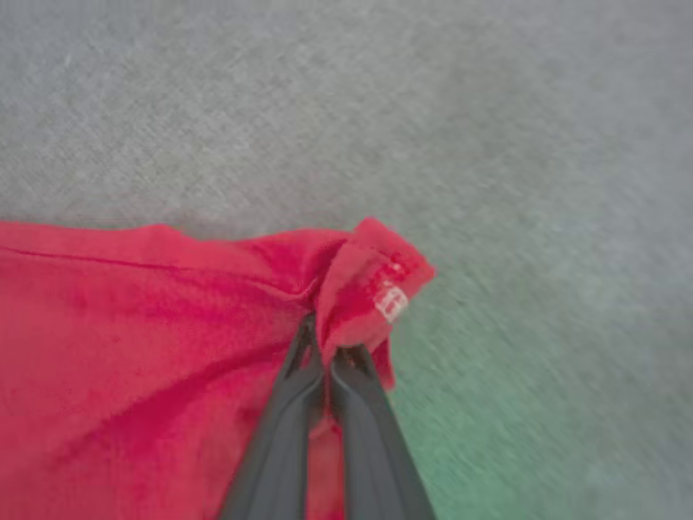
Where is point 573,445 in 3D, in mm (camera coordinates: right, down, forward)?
(71, 59, 116)

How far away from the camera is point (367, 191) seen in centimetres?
11.8

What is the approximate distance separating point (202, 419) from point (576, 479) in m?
0.117

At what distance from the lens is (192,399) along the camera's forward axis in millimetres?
100

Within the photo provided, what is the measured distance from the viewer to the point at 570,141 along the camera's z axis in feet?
0.413

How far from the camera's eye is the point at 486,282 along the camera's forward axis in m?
0.118

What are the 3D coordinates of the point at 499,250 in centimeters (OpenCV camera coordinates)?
(4.9, -0.3, 12.0)

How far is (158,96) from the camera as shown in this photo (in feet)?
0.383

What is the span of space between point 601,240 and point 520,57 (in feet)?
0.226

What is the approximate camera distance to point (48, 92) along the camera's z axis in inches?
4.54

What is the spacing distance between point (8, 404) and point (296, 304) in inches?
3.59

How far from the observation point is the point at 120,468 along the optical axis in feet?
0.319

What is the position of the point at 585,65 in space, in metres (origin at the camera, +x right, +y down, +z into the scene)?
(0.084, -0.069, 0.130)

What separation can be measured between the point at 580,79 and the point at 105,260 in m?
0.170

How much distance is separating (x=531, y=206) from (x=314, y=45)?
0.299 feet

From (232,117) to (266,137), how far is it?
0.014 metres

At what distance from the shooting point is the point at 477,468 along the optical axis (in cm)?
11.4

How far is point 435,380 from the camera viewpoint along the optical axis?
11.5cm
